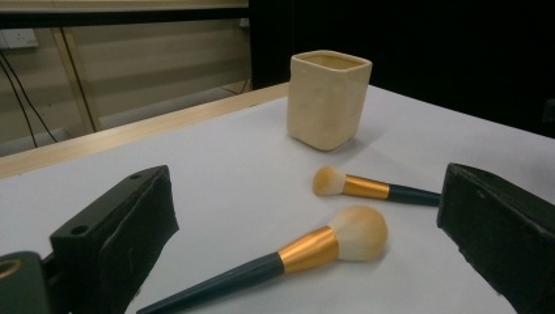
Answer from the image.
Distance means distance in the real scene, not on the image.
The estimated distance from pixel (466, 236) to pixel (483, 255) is 7 millimetres.
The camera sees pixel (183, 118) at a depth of 480 millimetres.
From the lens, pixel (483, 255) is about 73 millimetres away.
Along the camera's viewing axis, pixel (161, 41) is 1375 millimetres out.
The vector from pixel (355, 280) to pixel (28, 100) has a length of 1426 millimetres.
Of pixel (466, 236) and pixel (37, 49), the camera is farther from pixel (37, 49).
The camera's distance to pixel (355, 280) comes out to 217 millimetres.
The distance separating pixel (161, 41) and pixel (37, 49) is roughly 487 millimetres.
